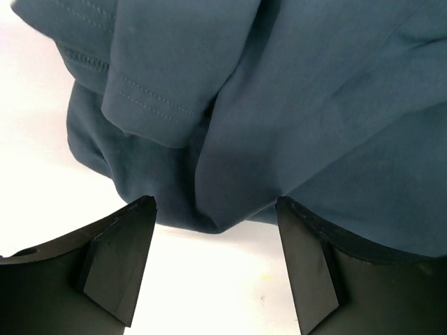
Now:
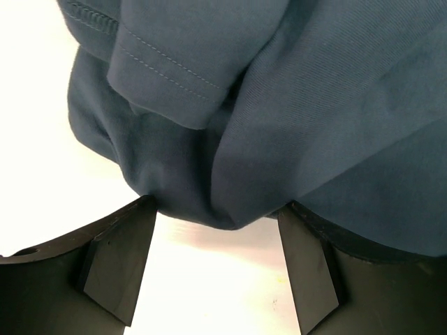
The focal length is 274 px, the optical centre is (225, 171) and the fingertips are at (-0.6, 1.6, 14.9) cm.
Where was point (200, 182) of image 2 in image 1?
[185, 192]
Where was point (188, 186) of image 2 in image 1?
[175, 196]
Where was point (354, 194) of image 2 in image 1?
[322, 196]
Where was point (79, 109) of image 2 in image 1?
[76, 133]
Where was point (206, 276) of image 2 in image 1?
[199, 274]
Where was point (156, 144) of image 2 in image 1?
[144, 161]
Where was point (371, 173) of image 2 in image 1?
[336, 176]
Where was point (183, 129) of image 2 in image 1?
[167, 147]
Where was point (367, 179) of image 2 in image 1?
[333, 182]
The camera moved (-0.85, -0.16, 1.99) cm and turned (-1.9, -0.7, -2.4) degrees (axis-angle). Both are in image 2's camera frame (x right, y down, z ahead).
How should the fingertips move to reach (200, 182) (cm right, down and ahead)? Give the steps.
Match in image 1: (185, 192)
Lens distortion: small
Corrected for the turn = (185, 192) rotated by (1.9, 0.7, 2.4) degrees = (188, 181)
Disparity in x = 188 - 200 = -12 px
Pixels from centre = 188 - 225 = -37 px
Depth = (focal length · move right - pixels from centre · move ahead) / disparity = (274 · (-0.85) - (-37) · 1.99) / (-12) = (-232.9 - (-73.63)) / (-12) = -159.27 / (-12) = 13.3 cm
Right of the camera = (x - centre x) · depth / focal length = (200 - 225) · 13.3 / 274 = -1.2 cm
Down from the camera = (y - centre y) · depth / focal length = (182 - 171) · 13.3 / 274 = 0.5 cm
Offset = (right, down, depth) - fingertips = (-1.2, 0.5, 13.3) - (-0.6, 1.6, 14.9) = (-0.6, -1.1, -1.6) cm
Is that point where the fingertips would close? no
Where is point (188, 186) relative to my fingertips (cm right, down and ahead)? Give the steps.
Match in image 1: (175, 196)
Lens distortion: small
Corrected for the turn = (175, 196) rotated by (1.9, 0.7, 2.4) degrees = (178, 185)
Disparity in x = 178 - 188 = -10 px
Pixels from centre = 178 - 225 = -47 px
Depth = (focal length · move right - pixels from centre · move ahead) / disparity = (274 · (-0.85) - (-47) · 1.99) / (-10) = (-232.9 - (-93.53)) / (-10) = -139.37 / (-10) = 13.9 cm
Right of the camera = (x - centre x) · depth / focal length = (188 - 225) · 13.9 / 274 = -1.9 cm
Down from the camera = (y - centre y) · depth / focal length = (186 - 171) · 13.9 / 274 = 0.8 cm
Offset = (right, down, depth) - fingertips = (-1.9, 0.8, 13.9) - (-0.6, 1.6, 14.9) = (-1.3, -0.8, -1.0) cm
Is that point where the fingertips would close? maybe
